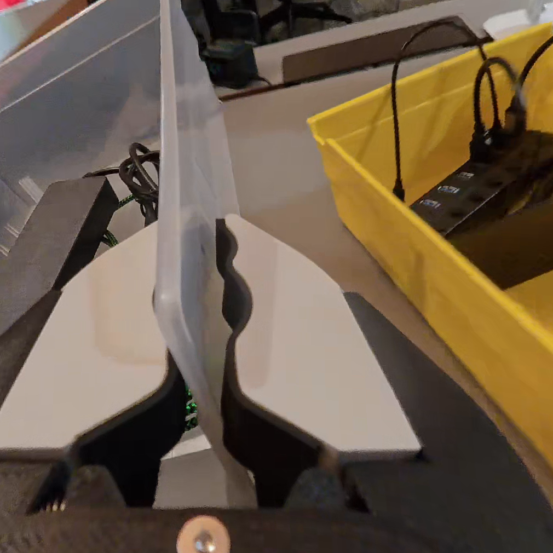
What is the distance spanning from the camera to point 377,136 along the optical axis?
37.5 cm

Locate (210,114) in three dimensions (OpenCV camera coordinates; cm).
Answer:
(-3.3, -7.9, 20.6)

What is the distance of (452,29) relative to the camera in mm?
631

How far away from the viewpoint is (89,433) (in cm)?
6.4

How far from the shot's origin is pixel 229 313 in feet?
0.342

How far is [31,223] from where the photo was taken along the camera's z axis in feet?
0.735

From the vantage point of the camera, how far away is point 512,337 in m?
0.225

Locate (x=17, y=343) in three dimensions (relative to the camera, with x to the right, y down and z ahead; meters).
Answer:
(-0.048, 0.012, 0.076)

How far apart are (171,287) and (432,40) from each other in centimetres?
66.7

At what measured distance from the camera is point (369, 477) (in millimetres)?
66

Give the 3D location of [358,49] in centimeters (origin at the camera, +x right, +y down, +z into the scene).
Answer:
(11.5, -34.1, 65.5)

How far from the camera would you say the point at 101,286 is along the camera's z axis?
0.297ft

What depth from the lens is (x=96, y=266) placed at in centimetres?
9.6
